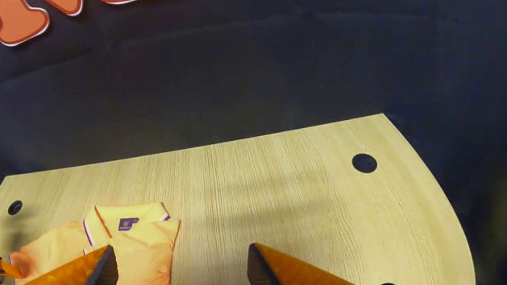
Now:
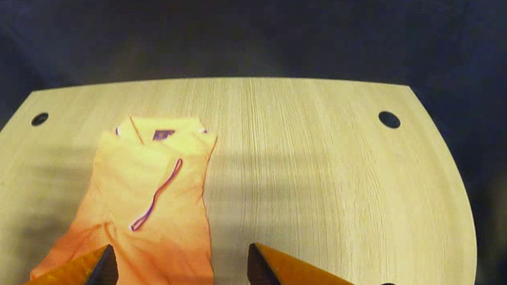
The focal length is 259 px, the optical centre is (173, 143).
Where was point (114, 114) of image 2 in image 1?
[83, 199]
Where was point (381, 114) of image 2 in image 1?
[355, 159]
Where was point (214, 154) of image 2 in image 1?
[178, 236]
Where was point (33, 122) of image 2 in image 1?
[9, 211]
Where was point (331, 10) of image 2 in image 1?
[282, 58]
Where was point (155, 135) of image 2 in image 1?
[121, 224]
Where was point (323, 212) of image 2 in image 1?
hidden
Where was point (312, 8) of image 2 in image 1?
[259, 62]
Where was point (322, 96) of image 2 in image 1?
[289, 150]
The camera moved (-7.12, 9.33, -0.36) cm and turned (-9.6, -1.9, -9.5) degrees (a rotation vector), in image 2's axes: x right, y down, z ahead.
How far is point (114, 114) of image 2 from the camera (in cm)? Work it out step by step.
In image 1: (83, 199)
Lens distortion: too large to triangulate
Depth by eye ~ 58.4 cm
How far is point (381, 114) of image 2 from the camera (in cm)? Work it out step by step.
In image 1: (355, 159)
Lens distortion: too large to triangulate
Depth by eye ~ 42.3 cm
